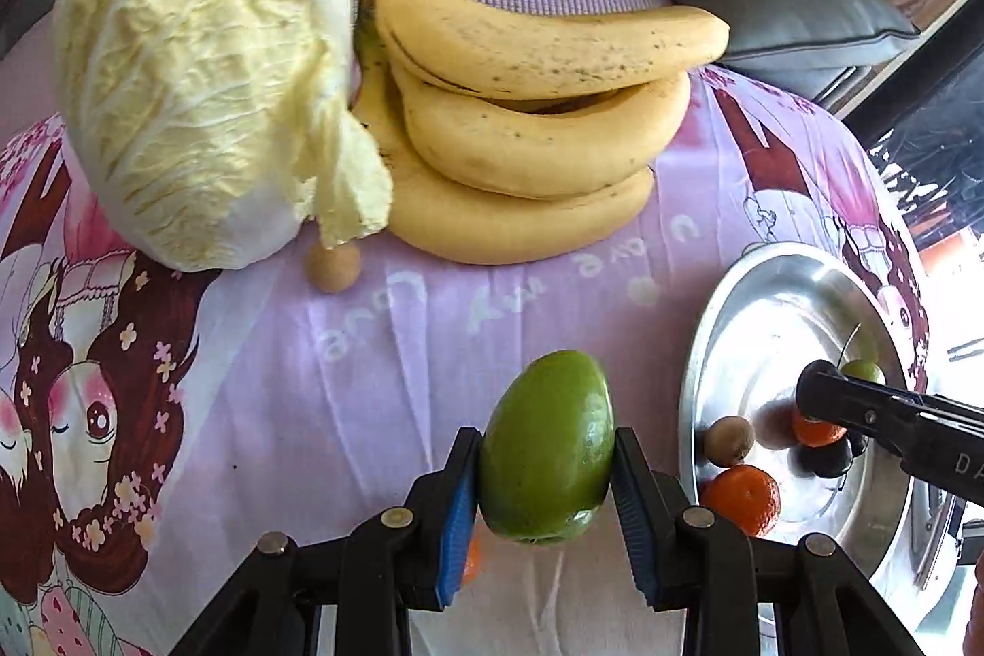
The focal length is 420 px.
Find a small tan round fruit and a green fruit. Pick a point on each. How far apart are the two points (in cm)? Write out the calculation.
Small tan round fruit: pixel (731, 437), depth ~ 18.7 cm
Green fruit: pixel (545, 456), depth ~ 10.2 cm
Offset in the image plane ~ 9.5 cm
Depth offset = 18.7 - 10.2 = 8.5 cm
Straight-line distance = sqrt(offset in the image plane**2 + depth offset**2) = sqrt(9.5**2 + 8.5**2) = 12.7 cm
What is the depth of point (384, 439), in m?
0.168
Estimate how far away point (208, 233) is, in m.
0.112
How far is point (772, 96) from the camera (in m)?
0.345
